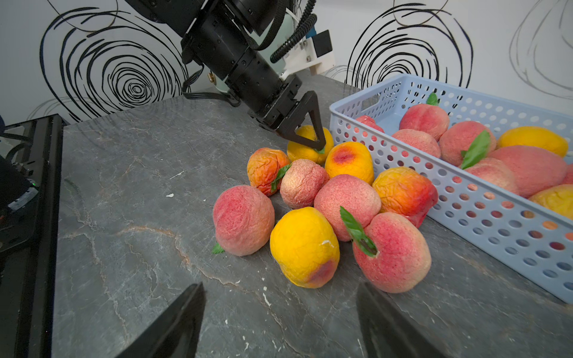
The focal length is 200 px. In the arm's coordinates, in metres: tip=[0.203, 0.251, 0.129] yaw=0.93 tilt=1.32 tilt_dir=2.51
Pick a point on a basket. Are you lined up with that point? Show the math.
Basket: at (500, 217)
Going straight down, the gripper lands at: (286, 354)
Gap right in the picture: about 0.226 m
Gap up in the picture: about 0.097 m
Picture right, in the arm's axes = (cos(yaw), sin(yaw)) = (cos(0.93), sin(0.93)) = (0.598, 0.802)
Picture up, in the arm's axes = (-sin(yaw), cos(yaw)) = (-0.802, 0.598)
Move = gap right * picture right + gap up * picture up = 0.226 * (0.598, 0.802) + 0.097 * (-0.802, 0.598) = (0.057, 0.239) m
Goal = tip + move = (0.203, 0.251) + (0.057, 0.239) = (0.260, 0.490) m
Length of the move = sqrt(0.057^2 + 0.239^2) = 0.246 m
Lined up (within 0.02 m)? 0.246 >= 0.02, so no
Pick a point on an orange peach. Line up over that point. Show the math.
Orange peach: at (267, 159)
Going straight down, the gripper lands at: (286, 354)
Gap right in the picture: about -0.023 m
Gap up in the picture: about 0.184 m
Picture right, in the arm's axes = (cos(yaw), sin(yaw)) = (cos(0.93), sin(0.93)) = (0.598, 0.802)
Picture up, in the arm's axes = (-sin(yaw), cos(yaw)) = (-0.802, 0.598)
Move = gap right * picture right + gap up * picture up = -0.023 * (0.598, 0.802) + 0.184 * (-0.802, 0.598) = (-0.161, 0.092) m
Goal = tip + move = (0.203, 0.251) + (-0.161, 0.092) = (0.042, 0.343) m
Length of the move = sqrt((-0.161)^2 + 0.092^2) = 0.185 m
Lined up to begin with (within 0.02 m)? 0.185 >= 0.02, so no
